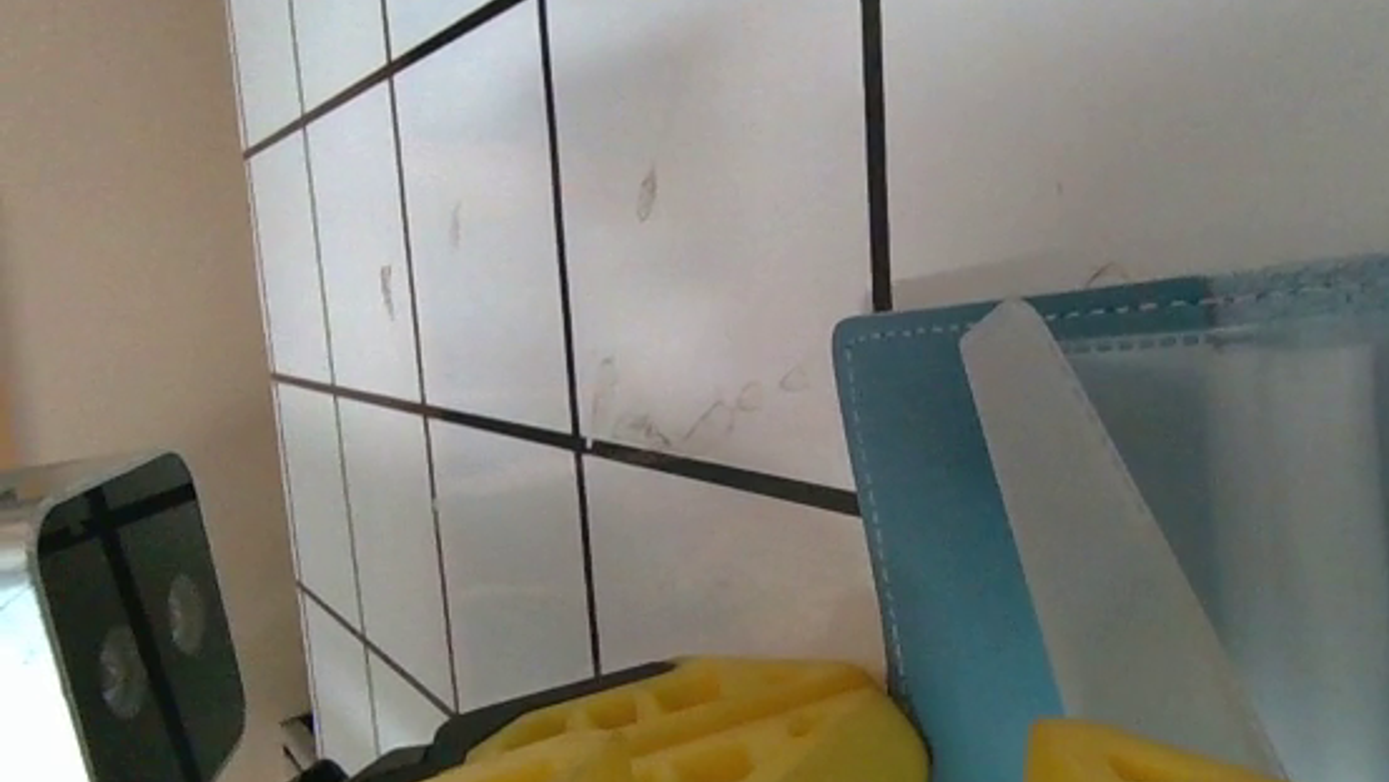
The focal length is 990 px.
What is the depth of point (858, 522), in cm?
15.4
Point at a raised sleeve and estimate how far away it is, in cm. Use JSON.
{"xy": [1091, 530], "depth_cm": 10.9}
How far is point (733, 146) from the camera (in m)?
0.17
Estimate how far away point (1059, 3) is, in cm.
11.5
